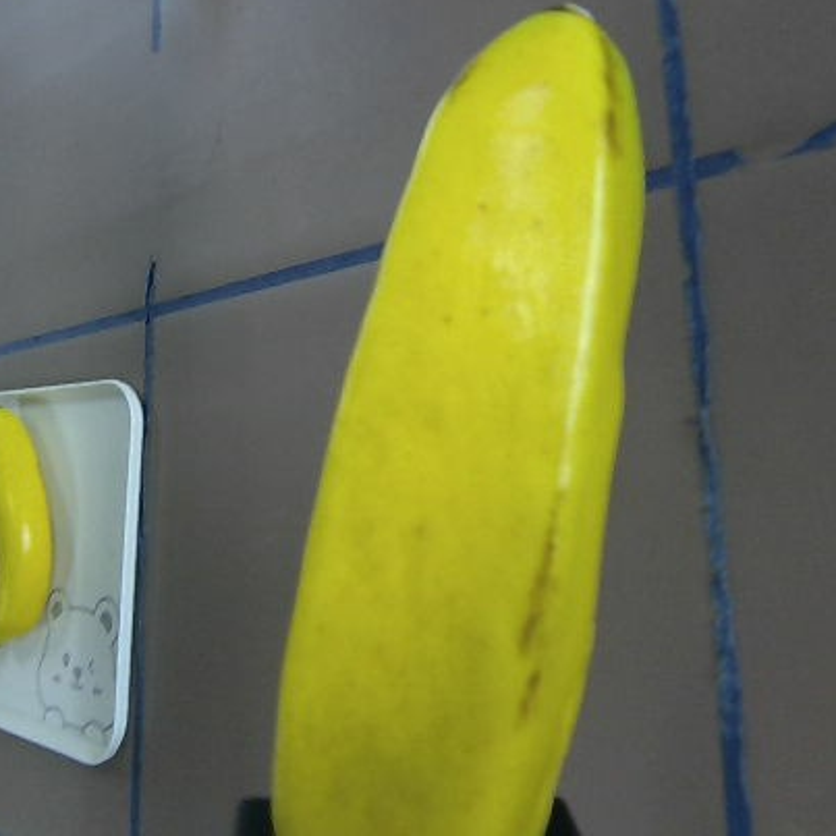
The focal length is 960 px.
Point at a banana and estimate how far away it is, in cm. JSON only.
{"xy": [438, 654], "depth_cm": 11.6}
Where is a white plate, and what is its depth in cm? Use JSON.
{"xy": [50, 689], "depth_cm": 72.6}
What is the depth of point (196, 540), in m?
0.628
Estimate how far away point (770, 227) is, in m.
0.391
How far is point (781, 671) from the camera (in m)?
0.366
